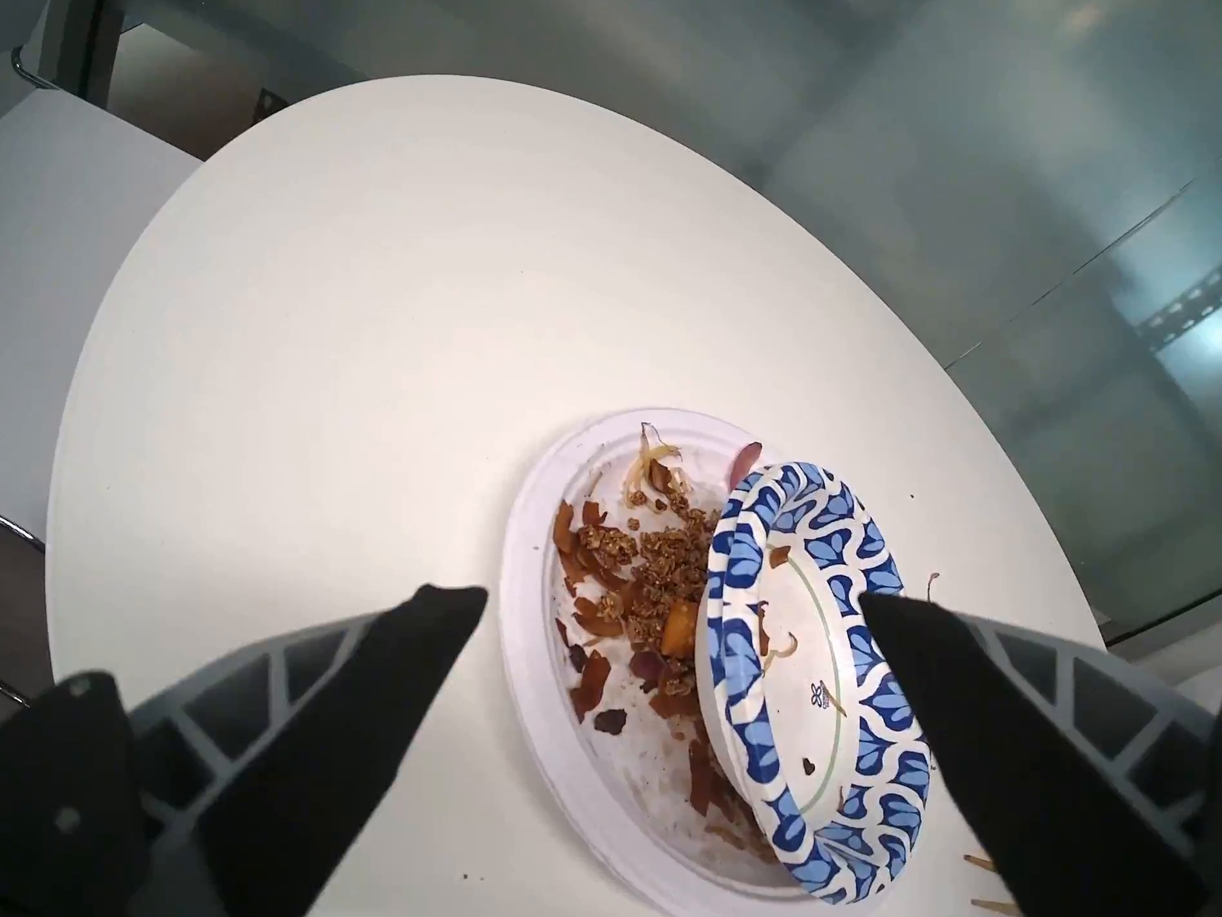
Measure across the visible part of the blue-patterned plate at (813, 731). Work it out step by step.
Physical size ≈ 16.5 cm
Opposite edges: (772, 465), (843, 902)
Apparent size = √((843 − 772)² + (902 − 465)²) = 443 px
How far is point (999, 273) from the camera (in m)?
0.927
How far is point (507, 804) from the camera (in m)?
0.204
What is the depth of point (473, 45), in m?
0.755
